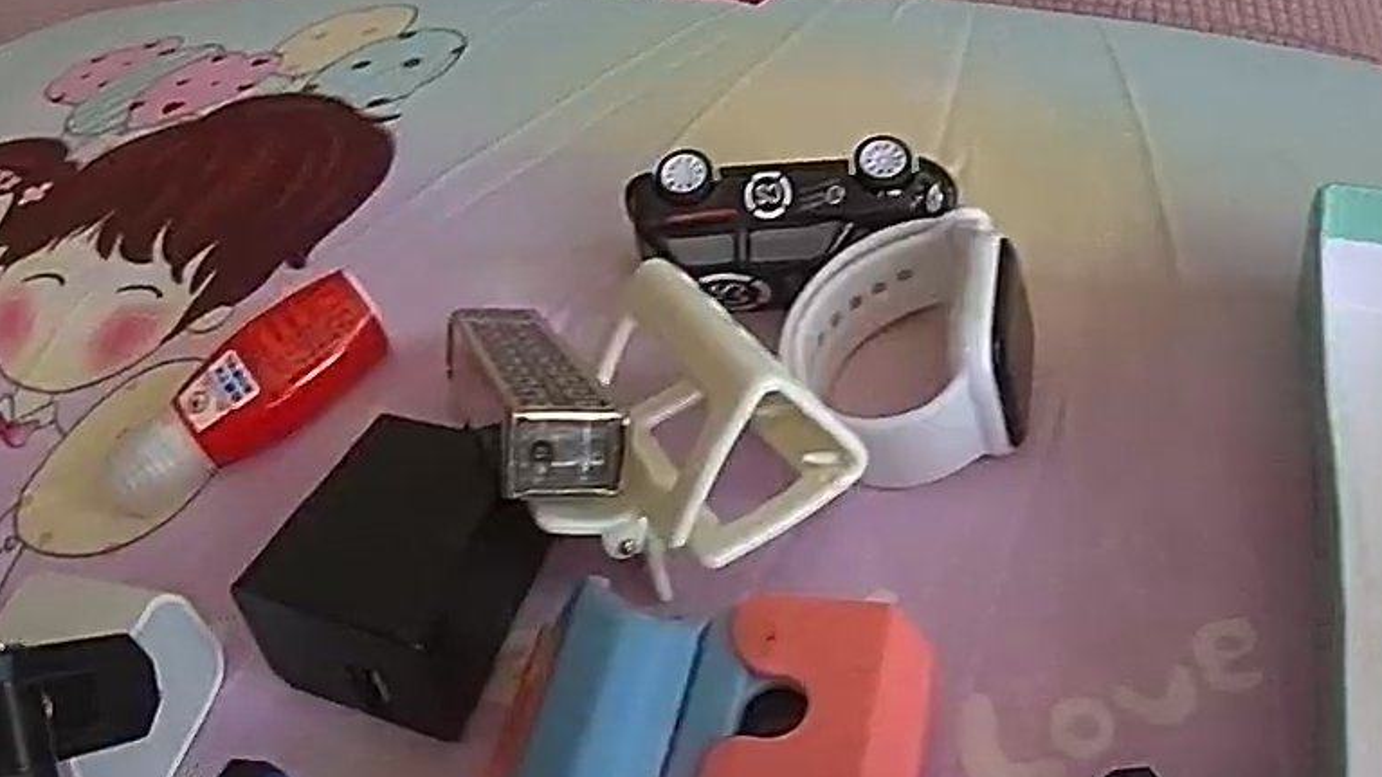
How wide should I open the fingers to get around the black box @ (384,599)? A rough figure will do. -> 0.05 meters.
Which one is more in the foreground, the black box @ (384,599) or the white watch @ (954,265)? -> The black box.
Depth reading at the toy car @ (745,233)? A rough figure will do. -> 0.24 meters.
